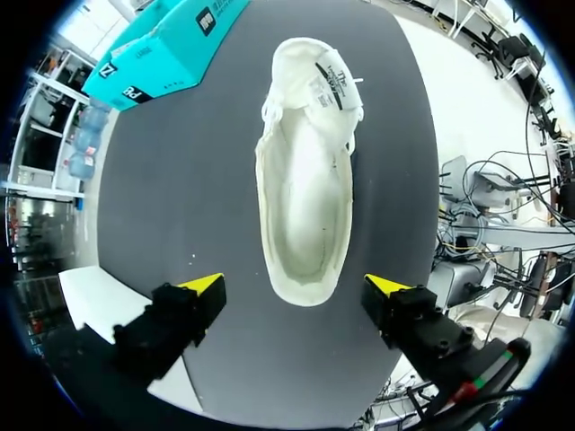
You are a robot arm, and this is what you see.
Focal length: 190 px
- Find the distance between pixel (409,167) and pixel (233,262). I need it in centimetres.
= 27.8
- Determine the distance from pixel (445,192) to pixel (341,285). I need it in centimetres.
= 90.3
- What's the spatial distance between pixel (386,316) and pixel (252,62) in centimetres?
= 37.8
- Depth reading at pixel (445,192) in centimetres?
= 73.3
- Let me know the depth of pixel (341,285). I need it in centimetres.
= 22.7
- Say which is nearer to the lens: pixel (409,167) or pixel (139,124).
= pixel (409,167)
